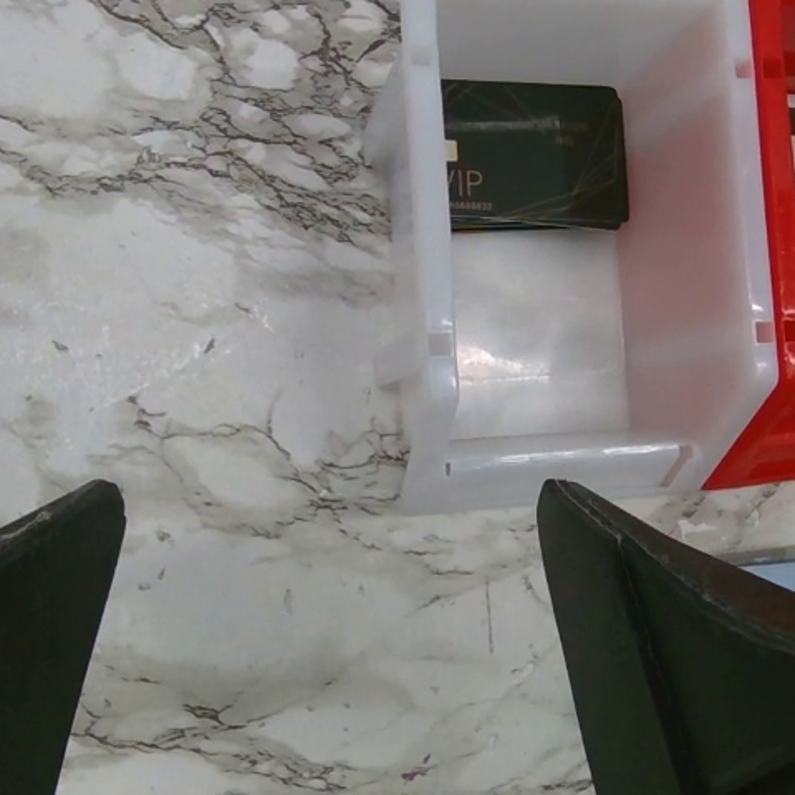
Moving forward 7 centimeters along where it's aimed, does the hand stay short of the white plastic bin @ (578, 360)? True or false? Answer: True
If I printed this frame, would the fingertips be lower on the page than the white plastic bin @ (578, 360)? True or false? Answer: True
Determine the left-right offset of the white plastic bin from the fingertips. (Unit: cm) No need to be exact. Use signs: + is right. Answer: 10
